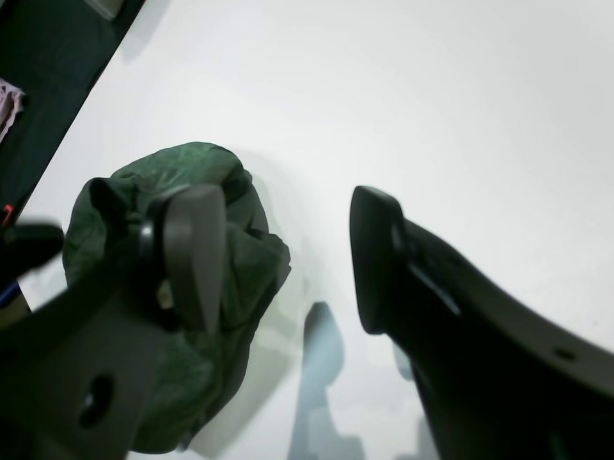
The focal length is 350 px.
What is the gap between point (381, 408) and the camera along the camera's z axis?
0.201 meters

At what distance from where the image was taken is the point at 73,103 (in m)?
0.504

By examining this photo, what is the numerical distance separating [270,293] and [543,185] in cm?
18.1

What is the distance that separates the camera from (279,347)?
24.2 cm

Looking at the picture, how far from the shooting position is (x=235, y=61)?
354 millimetres

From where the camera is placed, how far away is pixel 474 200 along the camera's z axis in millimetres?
209

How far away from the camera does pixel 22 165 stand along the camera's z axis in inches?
20.86

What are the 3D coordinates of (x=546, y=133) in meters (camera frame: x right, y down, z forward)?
(0.138, -0.056, 0.201)

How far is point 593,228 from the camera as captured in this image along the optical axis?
0.585 ft

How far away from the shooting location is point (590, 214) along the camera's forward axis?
0.181 meters

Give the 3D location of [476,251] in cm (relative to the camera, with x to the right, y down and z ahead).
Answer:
(9.7, 1.2, 20.1)

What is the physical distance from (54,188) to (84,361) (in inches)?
19.89

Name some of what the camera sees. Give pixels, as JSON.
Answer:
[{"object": "T-shirt", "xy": [231, 255]}]

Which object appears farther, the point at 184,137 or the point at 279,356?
the point at 184,137

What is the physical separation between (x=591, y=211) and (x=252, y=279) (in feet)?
0.616

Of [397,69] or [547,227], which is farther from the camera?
[397,69]

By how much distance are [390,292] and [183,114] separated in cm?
35.1

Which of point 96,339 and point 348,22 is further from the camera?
point 348,22
